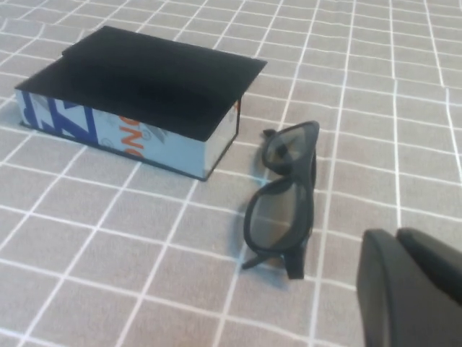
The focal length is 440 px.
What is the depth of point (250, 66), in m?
0.39
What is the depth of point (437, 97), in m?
0.44
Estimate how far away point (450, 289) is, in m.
0.09
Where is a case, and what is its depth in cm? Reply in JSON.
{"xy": [144, 80], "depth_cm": 36.3}
